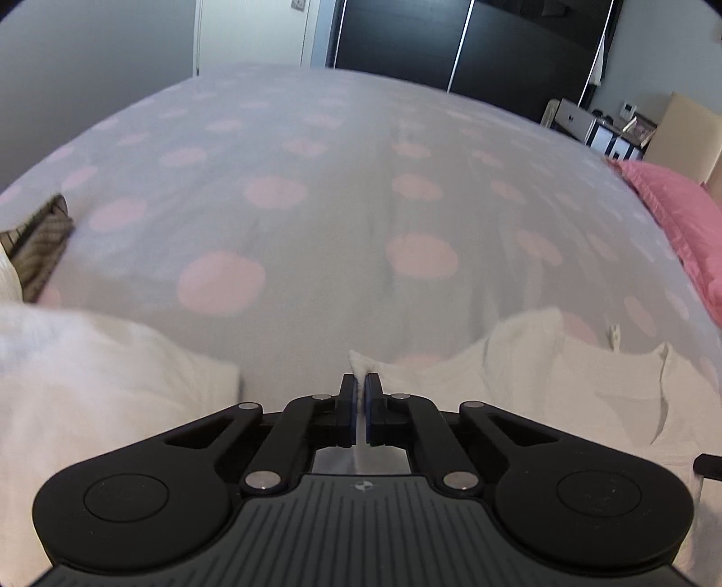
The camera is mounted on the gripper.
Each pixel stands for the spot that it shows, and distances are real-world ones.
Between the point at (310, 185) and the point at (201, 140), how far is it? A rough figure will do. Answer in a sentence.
distance from the point at (201, 140) to the point at (310, 185) is roughly 236 millimetres
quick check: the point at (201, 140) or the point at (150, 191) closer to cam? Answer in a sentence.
Between the point at (201, 140) and the point at (150, 191), the lens is nearest to the point at (150, 191).
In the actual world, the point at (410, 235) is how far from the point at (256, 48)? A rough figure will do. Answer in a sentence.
In the real scene, the point at (410, 235) and the point at (256, 48) are separated by 2226 millimetres, point to point.
